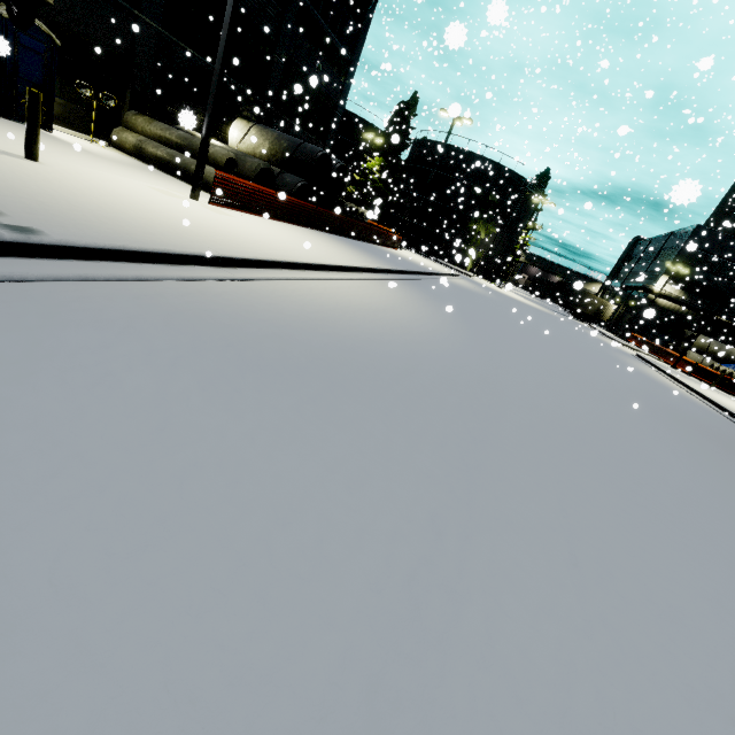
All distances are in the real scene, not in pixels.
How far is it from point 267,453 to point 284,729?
1.54 metres

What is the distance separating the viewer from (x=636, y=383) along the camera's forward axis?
14.7 meters

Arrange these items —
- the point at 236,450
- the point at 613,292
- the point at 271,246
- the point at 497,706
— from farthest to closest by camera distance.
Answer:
the point at 613,292 → the point at 271,246 → the point at 236,450 → the point at 497,706

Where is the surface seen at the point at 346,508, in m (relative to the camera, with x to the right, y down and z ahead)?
(-0.14, 0.95, 2.47)

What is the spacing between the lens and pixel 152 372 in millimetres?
2973

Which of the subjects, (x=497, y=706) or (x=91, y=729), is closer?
(x=91, y=729)

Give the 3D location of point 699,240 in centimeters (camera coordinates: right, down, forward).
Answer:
(3935, -1502, 4350)

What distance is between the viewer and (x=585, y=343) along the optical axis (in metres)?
21.6

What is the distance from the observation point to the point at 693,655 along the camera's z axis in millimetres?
2504

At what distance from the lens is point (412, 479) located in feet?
10.0

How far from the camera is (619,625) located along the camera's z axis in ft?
8.16

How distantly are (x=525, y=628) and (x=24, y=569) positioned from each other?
8.24ft

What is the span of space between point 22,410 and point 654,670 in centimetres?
411

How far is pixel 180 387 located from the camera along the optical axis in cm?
293

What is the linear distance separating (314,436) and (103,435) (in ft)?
4.68

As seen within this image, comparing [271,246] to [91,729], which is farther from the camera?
[271,246]

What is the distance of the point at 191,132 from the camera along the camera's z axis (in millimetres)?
17734

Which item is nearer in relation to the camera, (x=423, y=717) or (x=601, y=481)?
(x=423, y=717)

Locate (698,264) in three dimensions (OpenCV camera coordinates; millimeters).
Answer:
(39753, -12332, 44094)

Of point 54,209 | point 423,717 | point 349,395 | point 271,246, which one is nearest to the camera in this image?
point 423,717

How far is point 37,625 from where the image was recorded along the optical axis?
1.35 m

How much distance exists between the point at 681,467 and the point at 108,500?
27.1 ft

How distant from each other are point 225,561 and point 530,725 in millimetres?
1617
